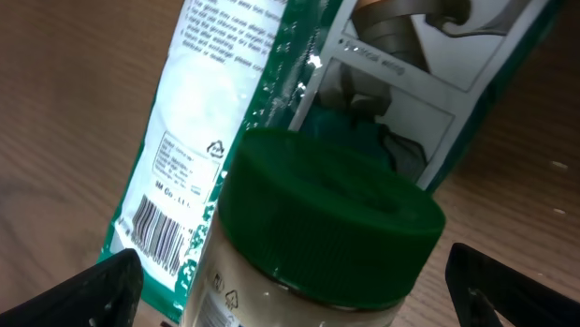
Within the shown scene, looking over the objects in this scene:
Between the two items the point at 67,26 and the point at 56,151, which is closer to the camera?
the point at 67,26

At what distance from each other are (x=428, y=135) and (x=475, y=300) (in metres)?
0.06

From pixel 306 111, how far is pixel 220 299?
77 millimetres

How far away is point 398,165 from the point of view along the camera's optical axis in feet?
0.39

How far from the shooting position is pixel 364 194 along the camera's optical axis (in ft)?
0.26

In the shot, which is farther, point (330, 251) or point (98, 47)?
point (98, 47)

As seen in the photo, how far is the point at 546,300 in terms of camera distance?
6.2cm

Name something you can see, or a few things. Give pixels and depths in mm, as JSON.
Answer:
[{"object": "barcode", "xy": [160, 230], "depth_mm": 157}, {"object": "green lid", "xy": [329, 216], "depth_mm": 66}, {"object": "packet", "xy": [207, 137], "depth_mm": 141}]

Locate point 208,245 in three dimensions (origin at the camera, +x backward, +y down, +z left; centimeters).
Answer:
(-8.8, 2.4, 2.4)

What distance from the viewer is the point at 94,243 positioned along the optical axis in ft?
0.65

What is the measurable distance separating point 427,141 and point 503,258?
0.06m

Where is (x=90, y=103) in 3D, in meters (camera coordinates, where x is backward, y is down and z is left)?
(-0.177, -0.035, 0.118)

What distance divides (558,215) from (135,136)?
20.1 centimetres

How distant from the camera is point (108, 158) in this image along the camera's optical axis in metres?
0.18

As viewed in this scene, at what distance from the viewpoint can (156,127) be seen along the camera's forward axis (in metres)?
0.15

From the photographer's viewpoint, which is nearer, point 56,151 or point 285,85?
point 285,85

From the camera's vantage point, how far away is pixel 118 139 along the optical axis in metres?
0.17

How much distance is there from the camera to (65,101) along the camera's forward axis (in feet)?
0.60
